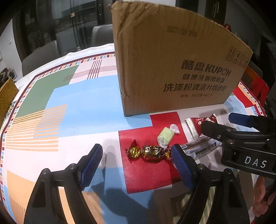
spatial distance the pale green candy near (165, 137) to the red heart-print packet near (196, 122): 0.057 m
lens-to-pale green candy near (165, 137) distance: 0.133 m
pixel (58, 60) distance from lens: 0.366 m
front-most of the tall cardboard box near (172, 69), pixel (85, 150): the tall cardboard box near (172, 69)
real distance the gold-wrapped candy near (151, 153) to the tall cardboard box near (172, 69): 0.096 m
camera-to-pixel (199, 109) distance: 0.173 m
the red heart-print packet near (196, 122) distance from lens: 0.143 m
depth at the gold-wrapped candy near (151, 153): 0.114 m
